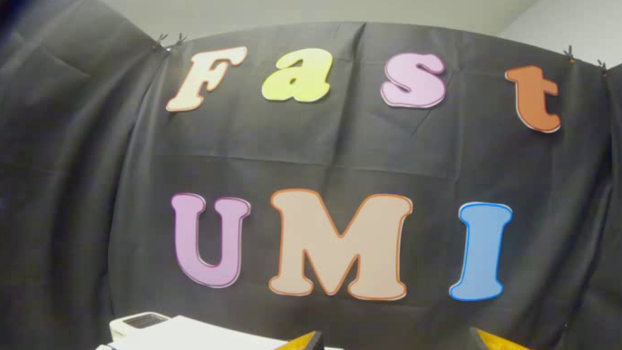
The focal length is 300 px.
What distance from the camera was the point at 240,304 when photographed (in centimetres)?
74.7

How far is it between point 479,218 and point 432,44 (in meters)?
0.661

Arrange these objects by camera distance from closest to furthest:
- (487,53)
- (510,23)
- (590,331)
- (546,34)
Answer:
(590,331)
(487,53)
(546,34)
(510,23)

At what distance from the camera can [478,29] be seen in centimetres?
178.7

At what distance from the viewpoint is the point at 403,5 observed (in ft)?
5.816

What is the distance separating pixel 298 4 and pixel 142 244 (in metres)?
2.064

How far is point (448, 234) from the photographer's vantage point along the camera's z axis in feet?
2.199

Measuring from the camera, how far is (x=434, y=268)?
0.659 metres

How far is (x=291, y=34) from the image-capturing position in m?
0.946

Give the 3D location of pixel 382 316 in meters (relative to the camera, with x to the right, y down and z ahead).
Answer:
(0.171, 0.423, 0.660)

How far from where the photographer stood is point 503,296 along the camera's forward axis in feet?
1.957

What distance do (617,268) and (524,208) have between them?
38.8cm

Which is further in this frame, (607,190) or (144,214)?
(144,214)

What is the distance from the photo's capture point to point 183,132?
90.8 centimetres

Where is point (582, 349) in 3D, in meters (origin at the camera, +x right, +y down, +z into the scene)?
(0.771, 0.584, 0.406)

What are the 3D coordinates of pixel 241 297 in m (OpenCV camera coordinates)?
(-0.220, 0.383, 0.750)

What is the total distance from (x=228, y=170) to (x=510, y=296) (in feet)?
3.005

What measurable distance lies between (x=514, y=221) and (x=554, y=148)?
0.306 m

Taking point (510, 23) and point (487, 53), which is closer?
point (487, 53)

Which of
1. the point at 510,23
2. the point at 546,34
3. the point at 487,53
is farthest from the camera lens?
the point at 510,23

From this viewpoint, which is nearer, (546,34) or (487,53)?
(487,53)

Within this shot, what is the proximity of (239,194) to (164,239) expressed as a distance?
0.323 metres

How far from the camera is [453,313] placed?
0.622 meters
